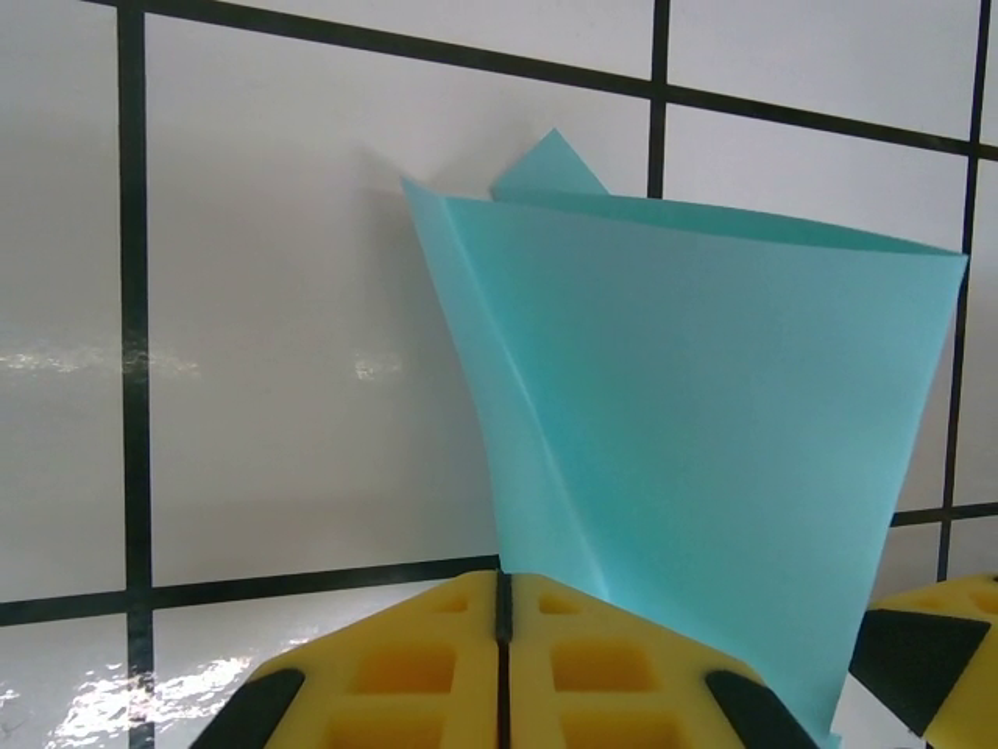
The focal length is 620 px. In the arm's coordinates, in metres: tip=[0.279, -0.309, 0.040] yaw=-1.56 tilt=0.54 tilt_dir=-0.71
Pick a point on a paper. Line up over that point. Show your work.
Paper: at (697, 378)
Spot straight below the gripper: (445, 540)
Gap right in the picture ≈ 0.057 m
Gap up in the picture ≈ 0.030 m
Picture right, in the arm's axes = (cos(yaw), sin(yaw)) = (cos(-1.56), sin(-1.56)) = (0.011, -1.000)
Picture up, in the arm's axes = (-sin(yaw), cos(yaw)) = (1.000, 0.011)
Move = gap right * picture right + gap up * picture up = 0.057 * (0.011, -1.000) + 0.030 * (1.000, 0.011) = (0.031, -0.057) m
New position = tip + move = (0.279, -0.309) + (0.031, -0.057) = (0.310, -0.366) m
Length of the move = sqrt(0.031^2 + (-0.057)^2) = 0.065 m
Already lined up (within 0.02 m)? 0.065 >= 0.02, so no
